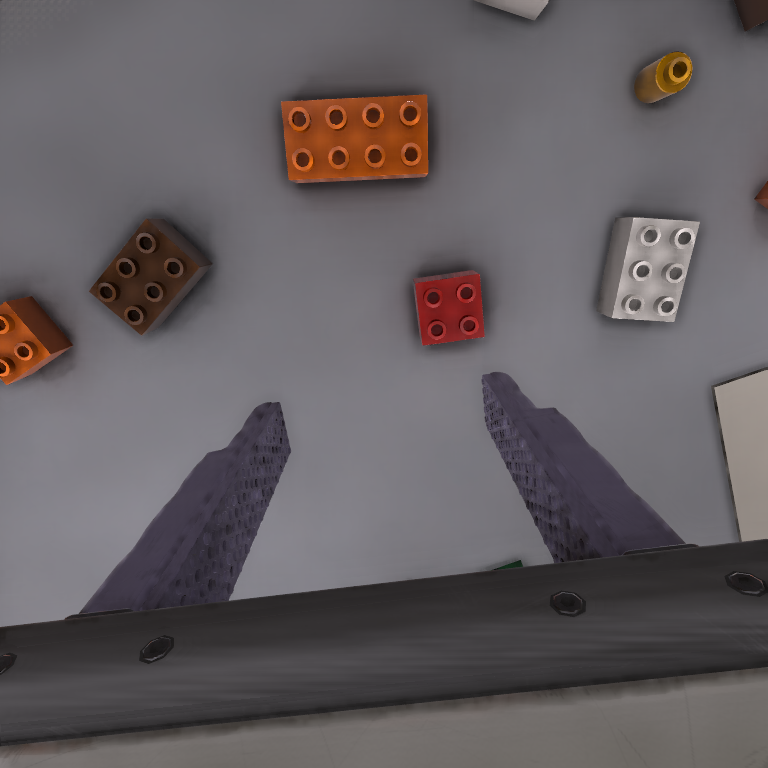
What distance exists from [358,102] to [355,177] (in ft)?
0.099

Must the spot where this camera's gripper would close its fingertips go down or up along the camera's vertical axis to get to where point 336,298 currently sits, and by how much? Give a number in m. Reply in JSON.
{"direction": "up", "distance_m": 0.058}

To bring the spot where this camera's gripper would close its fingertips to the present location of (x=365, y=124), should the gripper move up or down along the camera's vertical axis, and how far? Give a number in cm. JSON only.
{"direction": "up", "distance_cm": 12.6}

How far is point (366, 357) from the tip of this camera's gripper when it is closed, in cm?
6.6

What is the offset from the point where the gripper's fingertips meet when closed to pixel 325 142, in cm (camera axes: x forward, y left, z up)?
(0.8, 2.6, 12.0)

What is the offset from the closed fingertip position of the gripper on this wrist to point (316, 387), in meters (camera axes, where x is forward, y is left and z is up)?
(0.065, 0.038, 0.011)

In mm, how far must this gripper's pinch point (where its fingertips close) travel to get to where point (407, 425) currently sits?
74

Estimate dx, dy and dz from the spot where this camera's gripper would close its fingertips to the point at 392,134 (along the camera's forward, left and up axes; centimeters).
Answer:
(0.7, -0.4, 12.3)

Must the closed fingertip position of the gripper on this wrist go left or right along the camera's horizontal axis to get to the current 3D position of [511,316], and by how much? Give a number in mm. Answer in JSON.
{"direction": "right", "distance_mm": 69}

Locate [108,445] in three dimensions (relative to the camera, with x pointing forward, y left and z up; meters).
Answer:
(0.284, 0.162, -0.036)

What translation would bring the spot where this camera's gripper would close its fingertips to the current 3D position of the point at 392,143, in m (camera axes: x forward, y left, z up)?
(0.008, -0.004, 0.120)

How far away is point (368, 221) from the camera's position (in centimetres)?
24.5

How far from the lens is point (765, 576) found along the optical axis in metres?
0.066

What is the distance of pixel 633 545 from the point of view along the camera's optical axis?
3.57 inches

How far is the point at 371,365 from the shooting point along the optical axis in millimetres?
269

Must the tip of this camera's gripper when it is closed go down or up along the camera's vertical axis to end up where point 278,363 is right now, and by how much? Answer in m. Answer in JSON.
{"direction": "up", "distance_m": 0.024}

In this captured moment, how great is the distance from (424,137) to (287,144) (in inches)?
2.40

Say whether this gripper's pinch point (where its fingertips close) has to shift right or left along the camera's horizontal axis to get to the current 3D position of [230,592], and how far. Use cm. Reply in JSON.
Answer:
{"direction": "left", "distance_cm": 4.1}

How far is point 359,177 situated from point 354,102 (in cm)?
3.0

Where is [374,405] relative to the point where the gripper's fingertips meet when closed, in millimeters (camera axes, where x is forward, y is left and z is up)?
(68, 5, 1)
